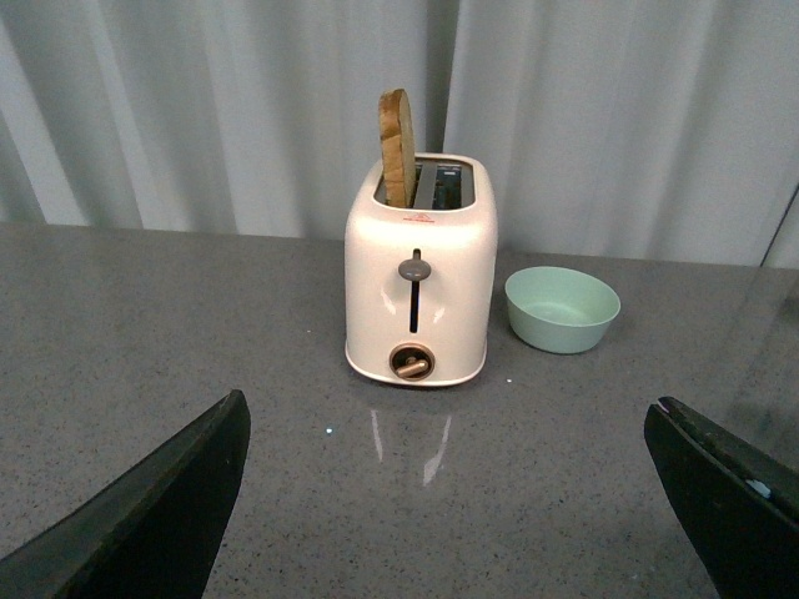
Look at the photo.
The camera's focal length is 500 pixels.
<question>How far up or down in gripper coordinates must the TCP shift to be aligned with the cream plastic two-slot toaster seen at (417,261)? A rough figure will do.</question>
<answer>Down by 9 cm.</answer>
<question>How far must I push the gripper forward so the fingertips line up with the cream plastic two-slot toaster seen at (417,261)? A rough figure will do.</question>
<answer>Approx. 26 cm.</answer>
